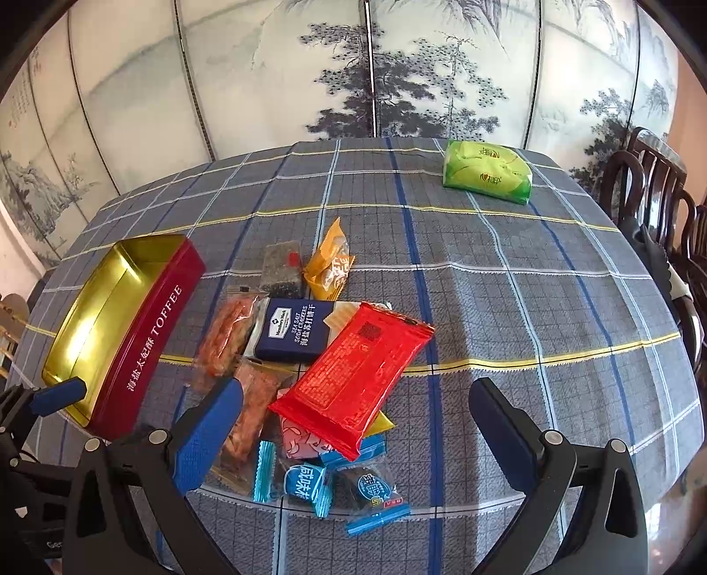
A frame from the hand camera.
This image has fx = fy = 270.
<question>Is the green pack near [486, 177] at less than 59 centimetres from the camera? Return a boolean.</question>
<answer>true</answer>
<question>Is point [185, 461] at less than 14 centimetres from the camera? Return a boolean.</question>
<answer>true</answer>
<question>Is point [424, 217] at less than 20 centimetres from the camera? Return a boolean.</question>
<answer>false</answer>
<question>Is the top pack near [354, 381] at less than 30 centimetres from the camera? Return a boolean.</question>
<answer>true</answer>
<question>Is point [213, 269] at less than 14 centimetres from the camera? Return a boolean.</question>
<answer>false</answer>
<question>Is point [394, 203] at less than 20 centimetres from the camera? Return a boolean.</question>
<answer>false</answer>
